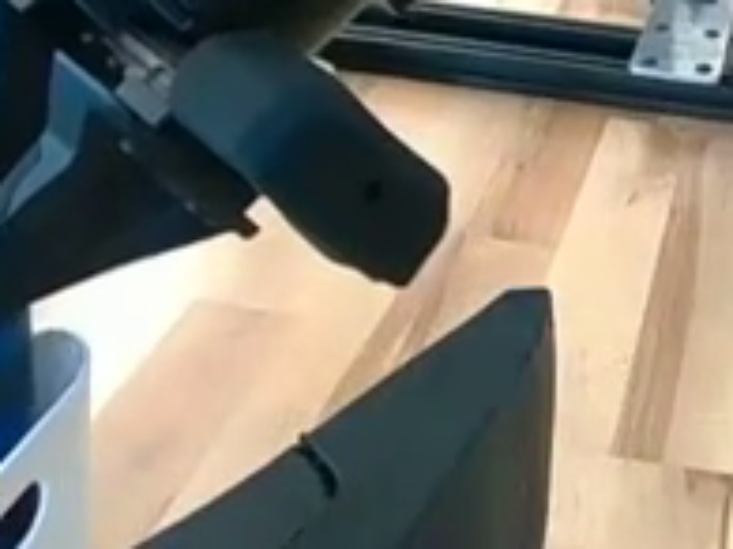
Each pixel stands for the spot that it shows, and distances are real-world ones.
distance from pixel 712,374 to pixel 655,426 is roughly 3.9 cm
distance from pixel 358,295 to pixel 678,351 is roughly 13.1 cm
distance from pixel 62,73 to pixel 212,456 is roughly 17.9 cm
